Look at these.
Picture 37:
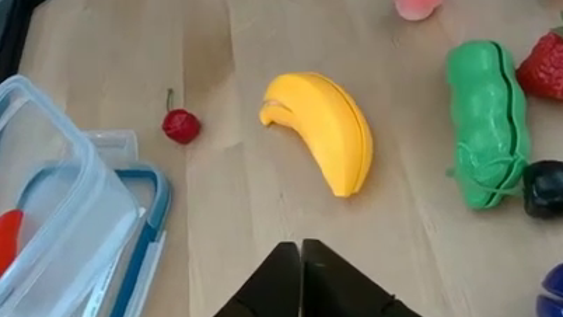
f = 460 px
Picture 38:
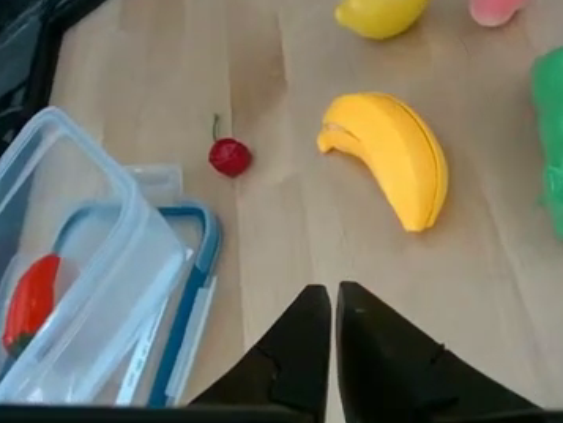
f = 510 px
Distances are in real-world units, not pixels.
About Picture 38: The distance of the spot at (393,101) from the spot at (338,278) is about 93 millimetres.
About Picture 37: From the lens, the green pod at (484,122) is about 210 millimetres away.
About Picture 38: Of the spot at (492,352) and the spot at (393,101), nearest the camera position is the spot at (492,352).
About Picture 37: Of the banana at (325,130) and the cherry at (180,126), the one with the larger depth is the cherry.
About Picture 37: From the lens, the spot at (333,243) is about 240 millimetres away.
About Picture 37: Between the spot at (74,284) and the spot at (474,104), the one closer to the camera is the spot at (474,104).
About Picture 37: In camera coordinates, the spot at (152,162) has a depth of 337 millimetres.
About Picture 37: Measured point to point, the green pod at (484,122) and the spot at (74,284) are 254 millimetres apart.
